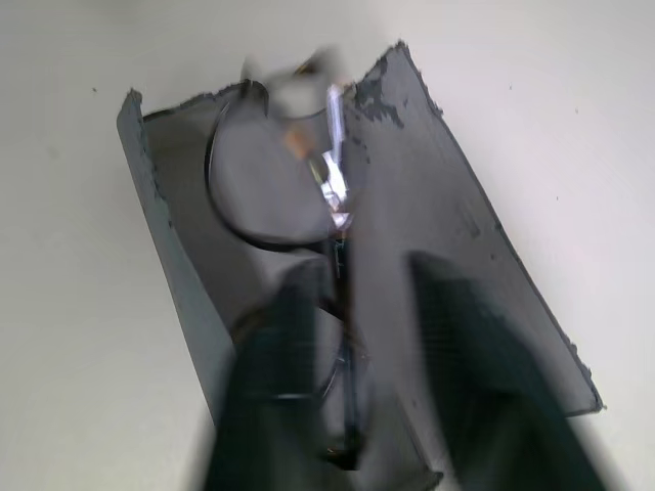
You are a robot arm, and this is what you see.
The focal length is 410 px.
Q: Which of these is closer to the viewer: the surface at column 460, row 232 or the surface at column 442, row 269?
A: the surface at column 442, row 269
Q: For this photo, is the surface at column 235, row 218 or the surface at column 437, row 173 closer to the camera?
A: the surface at column 235, row 218
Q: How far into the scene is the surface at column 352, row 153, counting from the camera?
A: ~16.4 centimetres
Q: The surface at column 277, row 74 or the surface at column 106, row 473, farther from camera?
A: the surface at column 277, row 74
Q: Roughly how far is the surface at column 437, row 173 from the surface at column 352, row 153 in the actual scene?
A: ~3.6 centimetres
